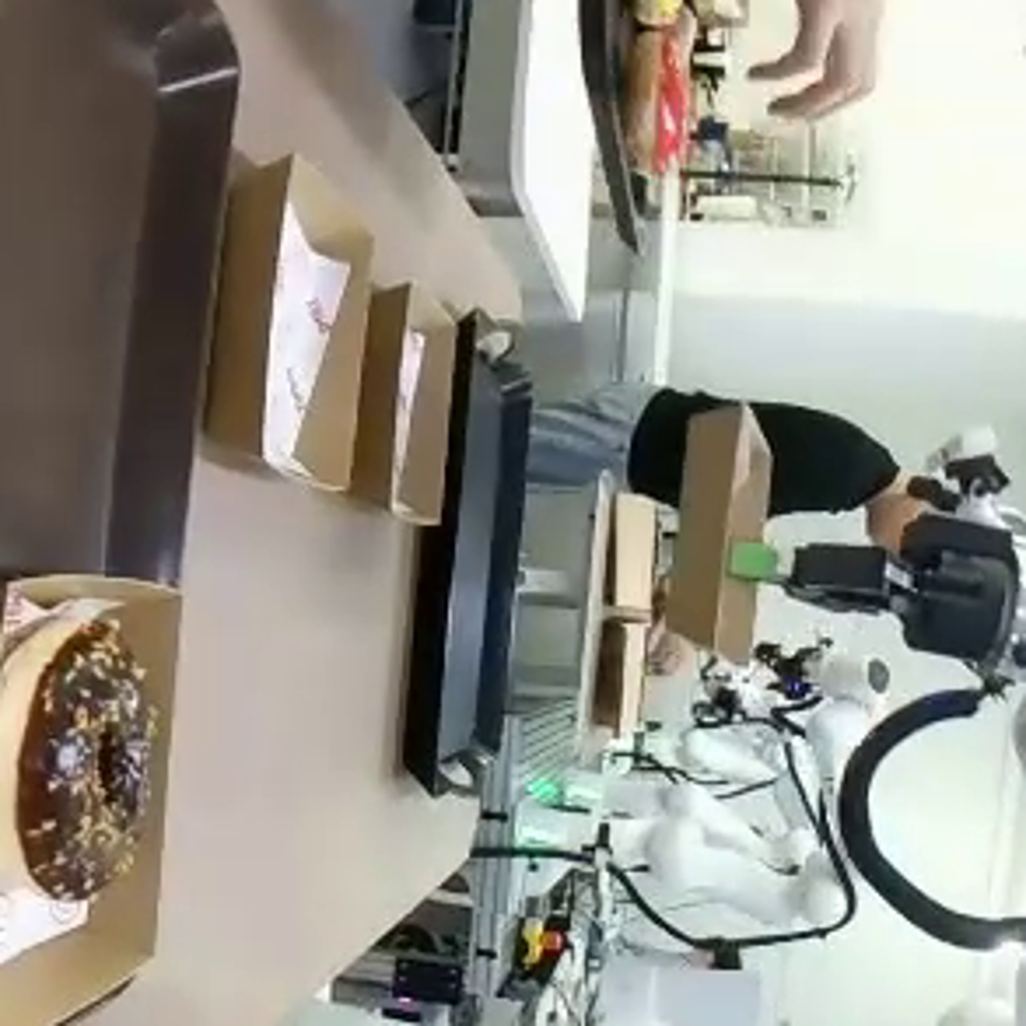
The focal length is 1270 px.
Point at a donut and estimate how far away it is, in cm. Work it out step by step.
Location: (75, 723)
Opposite edges: (57, 898), (83, 623)
Span in pixels = √((83 − 57)² + (898 − 623)²) = 276 px
True span ≈ 9.0 cm
Distance = focal length × true span / span in pixels = 1270 × 9.0 / 276 = 41.4 cm
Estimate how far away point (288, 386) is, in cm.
60.7
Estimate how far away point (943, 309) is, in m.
4.387
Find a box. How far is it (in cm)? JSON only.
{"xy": [61, 975], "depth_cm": 40.8}
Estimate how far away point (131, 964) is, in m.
0.451
